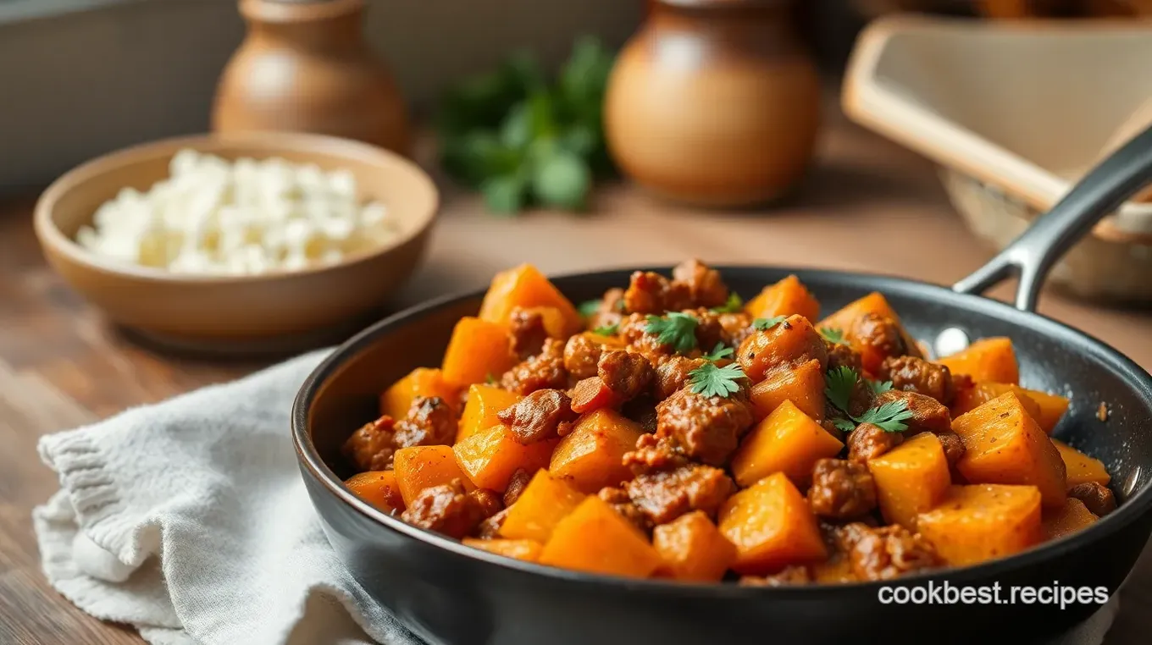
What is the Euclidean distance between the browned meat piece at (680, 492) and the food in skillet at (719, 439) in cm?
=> roughly 2.2 cm
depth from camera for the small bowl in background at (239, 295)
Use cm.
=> roughly 75.5 cm
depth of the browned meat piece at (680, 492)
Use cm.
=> roughly 54.4 cm
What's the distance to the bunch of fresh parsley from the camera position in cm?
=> roughly 99.0 cm
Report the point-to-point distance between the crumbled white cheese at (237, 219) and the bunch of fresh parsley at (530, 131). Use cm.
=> roughly 22.5 cm
